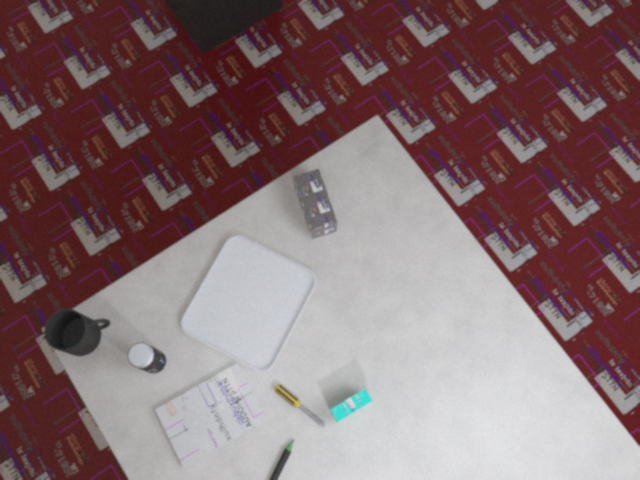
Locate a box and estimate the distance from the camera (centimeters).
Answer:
(351, 405), 138.9 centimeters

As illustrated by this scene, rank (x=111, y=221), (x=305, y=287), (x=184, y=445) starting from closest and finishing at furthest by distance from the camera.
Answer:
(x=184, y=445) → (x=305, y=287) → (x=111, y=221)

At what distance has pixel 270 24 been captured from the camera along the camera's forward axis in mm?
2583

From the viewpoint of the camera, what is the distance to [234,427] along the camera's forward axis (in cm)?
143.7

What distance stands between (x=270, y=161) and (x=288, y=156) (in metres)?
0.068

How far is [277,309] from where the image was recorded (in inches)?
59.75

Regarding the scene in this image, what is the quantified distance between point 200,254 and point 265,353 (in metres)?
0.277

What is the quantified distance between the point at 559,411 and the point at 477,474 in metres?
0.228

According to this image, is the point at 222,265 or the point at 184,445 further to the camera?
the point at 222,265

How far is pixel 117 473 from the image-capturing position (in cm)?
212.0

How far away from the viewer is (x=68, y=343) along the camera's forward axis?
4.896 feet

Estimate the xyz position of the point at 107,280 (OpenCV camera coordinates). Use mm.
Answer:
(-729, 139, 2295)

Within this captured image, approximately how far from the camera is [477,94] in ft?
8.214

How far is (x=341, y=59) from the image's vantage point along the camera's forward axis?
2542 millimetres

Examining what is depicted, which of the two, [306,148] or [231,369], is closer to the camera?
[231,369]

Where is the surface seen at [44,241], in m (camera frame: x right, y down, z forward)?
(-0.960, 0.005, 2.333)

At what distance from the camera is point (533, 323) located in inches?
59.66

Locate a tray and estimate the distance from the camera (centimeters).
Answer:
[249, 303], 152.1 centimeters

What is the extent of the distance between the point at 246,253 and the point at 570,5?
6.000 ft
